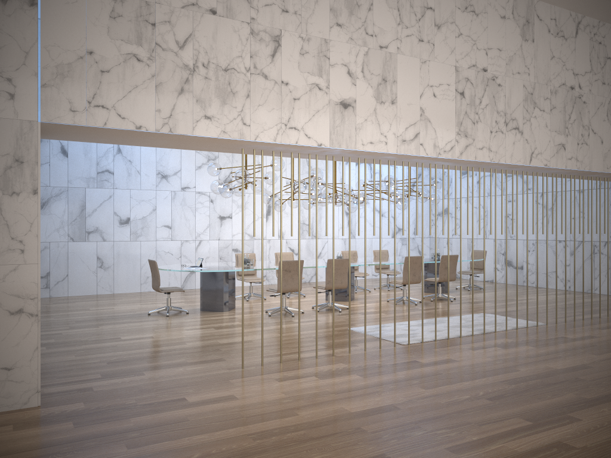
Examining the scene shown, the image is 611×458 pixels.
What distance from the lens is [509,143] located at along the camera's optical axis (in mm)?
7656

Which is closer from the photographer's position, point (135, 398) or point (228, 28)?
point (135, 398)

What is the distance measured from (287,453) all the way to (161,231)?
10190 millimetres

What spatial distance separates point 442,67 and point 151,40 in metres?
3.82

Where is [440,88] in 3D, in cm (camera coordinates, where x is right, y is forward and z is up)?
(178, 698, 185)

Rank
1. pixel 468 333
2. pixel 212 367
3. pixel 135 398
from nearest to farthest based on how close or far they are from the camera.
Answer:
pixel 135 398, pixel 212 367, pixel 468 333

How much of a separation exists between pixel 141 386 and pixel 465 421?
10.0 ft

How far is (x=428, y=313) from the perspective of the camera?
31.9ft

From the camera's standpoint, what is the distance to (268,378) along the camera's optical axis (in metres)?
5.51

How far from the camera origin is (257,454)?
366 centimetres

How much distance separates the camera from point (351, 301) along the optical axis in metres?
11.3

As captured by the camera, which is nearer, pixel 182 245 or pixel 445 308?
pixel 445 308

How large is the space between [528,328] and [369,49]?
496cm

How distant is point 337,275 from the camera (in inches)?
391

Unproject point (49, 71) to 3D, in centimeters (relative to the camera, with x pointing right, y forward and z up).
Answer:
(-226, 468, 139)

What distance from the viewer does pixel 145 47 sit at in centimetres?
509

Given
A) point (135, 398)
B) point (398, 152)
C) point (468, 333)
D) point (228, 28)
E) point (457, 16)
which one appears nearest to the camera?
point (135, 398)

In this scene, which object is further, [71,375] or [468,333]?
[468,333]

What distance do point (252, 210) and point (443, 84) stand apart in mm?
8166

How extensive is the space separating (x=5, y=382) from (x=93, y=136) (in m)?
2.45

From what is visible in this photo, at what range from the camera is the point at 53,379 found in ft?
17.9

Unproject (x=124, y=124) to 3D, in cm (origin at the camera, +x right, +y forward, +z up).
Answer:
(-171, 499, 99)

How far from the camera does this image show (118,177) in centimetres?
1263
